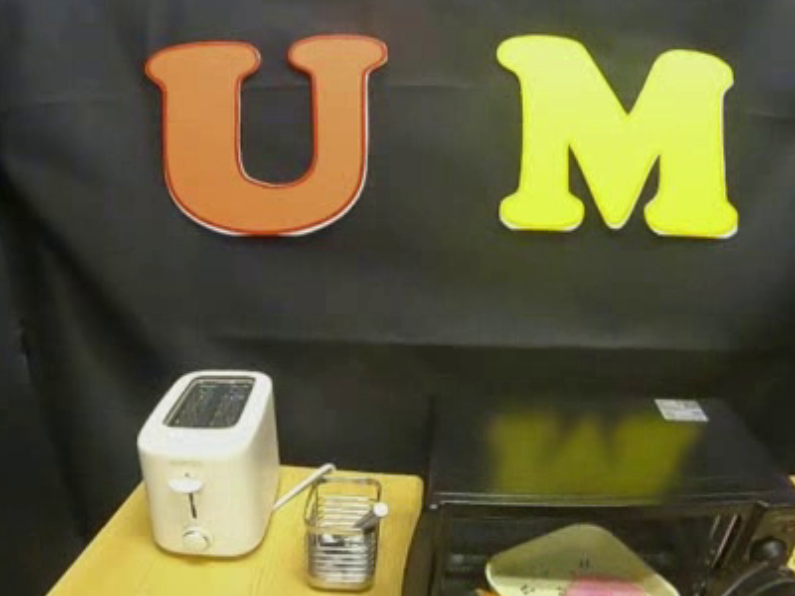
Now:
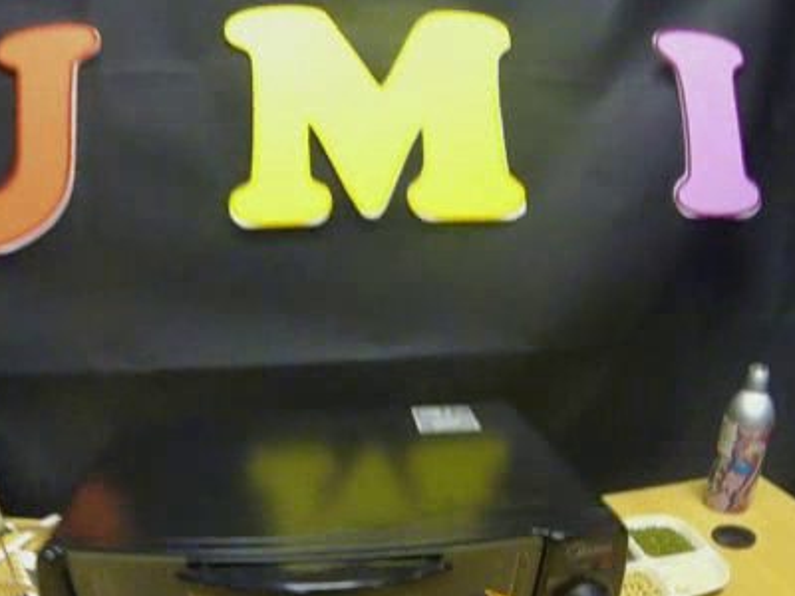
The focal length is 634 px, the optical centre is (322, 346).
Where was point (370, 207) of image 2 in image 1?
[614, 219]
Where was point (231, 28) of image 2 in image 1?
[503, 52]
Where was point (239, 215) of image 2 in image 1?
[507, 218]
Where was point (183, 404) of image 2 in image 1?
[450, 375]
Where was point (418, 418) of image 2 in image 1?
[661, 407]
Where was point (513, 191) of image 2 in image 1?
[729, 214]
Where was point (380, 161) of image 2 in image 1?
[624, 181]
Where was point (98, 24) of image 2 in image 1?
[383, 37]
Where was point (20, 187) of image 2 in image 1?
[317, 180]
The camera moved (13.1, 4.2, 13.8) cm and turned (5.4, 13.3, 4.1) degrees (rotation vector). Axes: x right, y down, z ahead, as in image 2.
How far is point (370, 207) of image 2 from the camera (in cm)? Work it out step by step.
In image 1: (614, 219)
Lens distortion: too large to triangulate
Estimated depth ≈ 66.4 cm
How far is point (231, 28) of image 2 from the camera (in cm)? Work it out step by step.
In image 1: (503, 52)
Lens distortion: too large to triangulate
Estimated depth ≈ 61.2 cm
